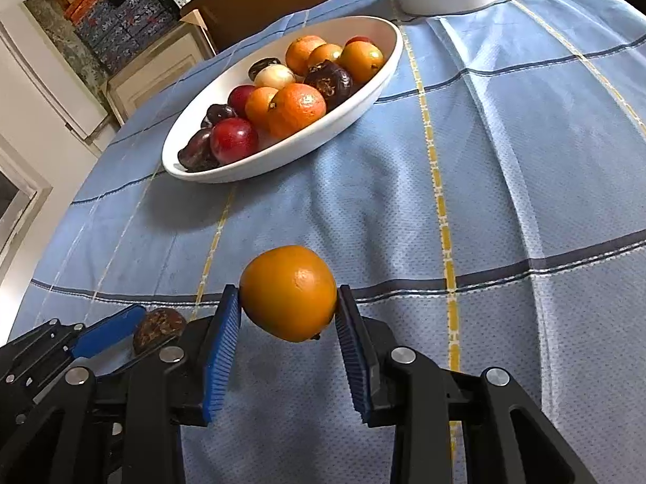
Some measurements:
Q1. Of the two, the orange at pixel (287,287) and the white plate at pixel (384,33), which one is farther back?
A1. the white plate

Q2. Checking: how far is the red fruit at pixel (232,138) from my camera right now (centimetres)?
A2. 24 cm

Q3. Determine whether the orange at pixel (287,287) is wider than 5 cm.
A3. no

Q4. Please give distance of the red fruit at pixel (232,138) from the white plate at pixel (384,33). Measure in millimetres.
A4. 174 mm

